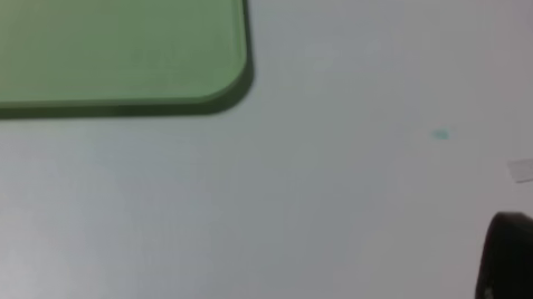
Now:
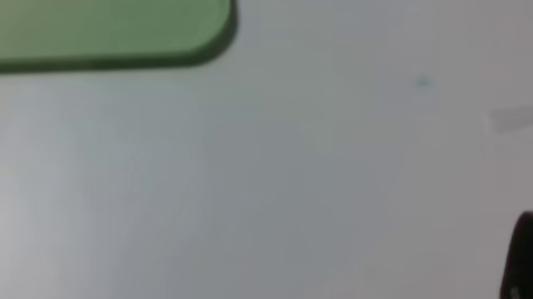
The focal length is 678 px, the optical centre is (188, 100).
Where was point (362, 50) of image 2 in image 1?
[377, 101]
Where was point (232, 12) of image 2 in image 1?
[249, 64]
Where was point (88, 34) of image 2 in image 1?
[108, 81]
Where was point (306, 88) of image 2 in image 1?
[322, 136]
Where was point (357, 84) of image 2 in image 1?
[372, 132]
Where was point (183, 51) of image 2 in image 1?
[200, 98]
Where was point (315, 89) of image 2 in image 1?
[331, 137]
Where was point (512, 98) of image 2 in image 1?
[529, 149]
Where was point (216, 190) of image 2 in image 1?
[232, 233]
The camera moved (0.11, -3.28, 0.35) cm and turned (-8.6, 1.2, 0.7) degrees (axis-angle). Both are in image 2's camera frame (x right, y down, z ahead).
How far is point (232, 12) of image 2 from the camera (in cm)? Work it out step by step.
In image 1: (249, 64)
Lens distortion: small
Without the rotation = (249, 64) rotated by (8.6, -1.2, -0.7) degrees = (235, -40)
Shift in y = -40 - 12 = -52 px
Pixels from centre = -40 - 100 = -140 px
Depth = (focal length * move down - pixels from centre * move ahead) / shift = (678 * (-3.28) - (-140) * 0.35) / (-52) = (-2223.84 - (-49)) / (-52) = -2174.84 / (-52) = 41.8 cm
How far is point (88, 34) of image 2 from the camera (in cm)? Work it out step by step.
In image 1: (108, 81)
Lens distortion: small
Without the rotation = (108, 81) rotated by (8.6, -1.2, -0.7) degrees = (91, -21)
Shift in y = -21 - 34 = -55 px
Pixels from centre = -21 - 100 = -121 px
Depth = (focal length * move down - pixels from centre * move ahead) / shift = (678 * (-3.28) - (-121) * 0.35) / (-55) = (-2223.84 - (-42.35)) / (-55) = -2181.49 / (-55) = 39.7 cm
